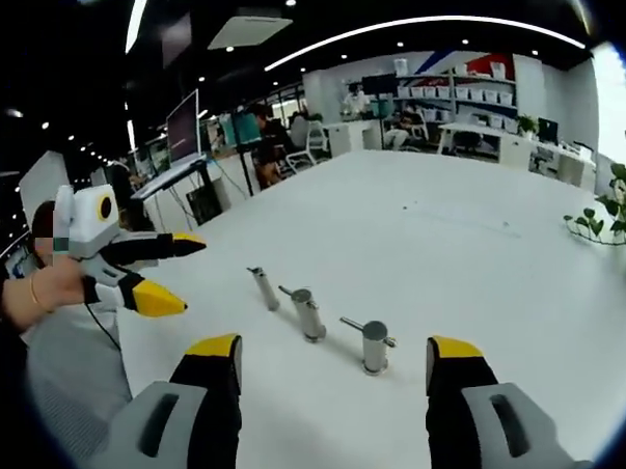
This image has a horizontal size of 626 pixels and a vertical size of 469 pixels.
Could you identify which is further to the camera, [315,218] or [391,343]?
[315,218]

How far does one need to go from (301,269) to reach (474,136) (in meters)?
4.038

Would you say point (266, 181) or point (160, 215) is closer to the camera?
point (160, 215)

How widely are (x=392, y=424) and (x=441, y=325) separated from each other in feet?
0.394

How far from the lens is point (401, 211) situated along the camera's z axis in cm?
42.9

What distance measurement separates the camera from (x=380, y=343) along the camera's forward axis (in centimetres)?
14.2

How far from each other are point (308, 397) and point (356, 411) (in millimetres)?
46

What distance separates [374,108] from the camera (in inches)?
133.00

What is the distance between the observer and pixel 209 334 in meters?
0.245

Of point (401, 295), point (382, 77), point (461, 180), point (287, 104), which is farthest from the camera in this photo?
point (287, 104)

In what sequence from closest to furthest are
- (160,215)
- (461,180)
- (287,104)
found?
1. (461,180)
2. (160,215)
3. (287,104)

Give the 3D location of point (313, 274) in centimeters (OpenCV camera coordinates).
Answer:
(0.0, 5.8, 31.5)

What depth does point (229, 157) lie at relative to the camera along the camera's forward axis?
199.0 centimetres

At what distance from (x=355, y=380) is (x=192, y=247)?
24.3 centimetres

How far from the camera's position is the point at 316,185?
0.669 m

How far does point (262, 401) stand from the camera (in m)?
0.163

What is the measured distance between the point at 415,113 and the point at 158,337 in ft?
16.263

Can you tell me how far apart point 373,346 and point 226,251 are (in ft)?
1.172

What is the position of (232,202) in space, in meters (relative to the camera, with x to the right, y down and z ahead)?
(-0.832, -0.328, 2.143)

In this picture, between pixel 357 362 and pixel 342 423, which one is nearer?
pixel 342 423

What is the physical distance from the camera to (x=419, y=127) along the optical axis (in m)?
3.686

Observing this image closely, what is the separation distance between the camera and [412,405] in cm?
13.2

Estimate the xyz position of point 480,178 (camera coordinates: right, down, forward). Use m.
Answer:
(0.512, -0.178, 0.520)
